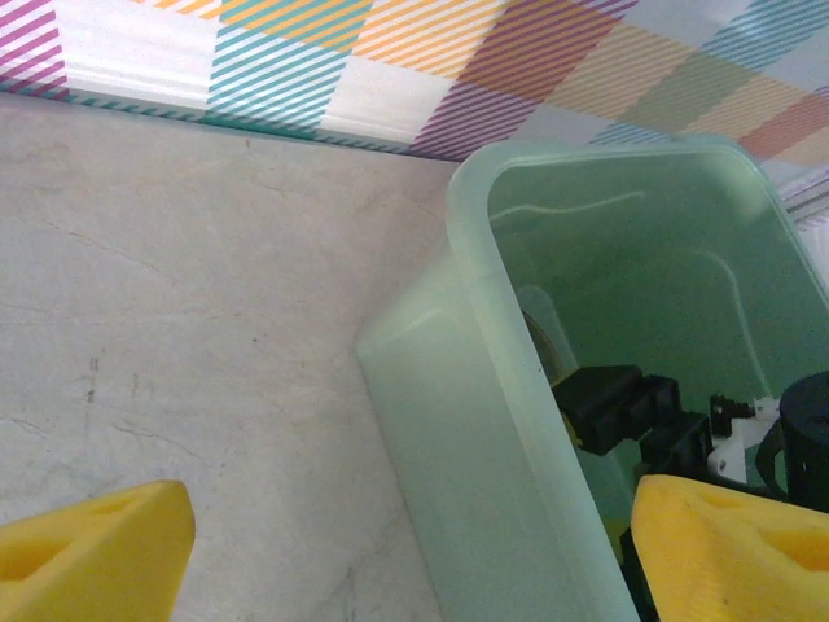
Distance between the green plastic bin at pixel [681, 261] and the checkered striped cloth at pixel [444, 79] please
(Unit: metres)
0.22
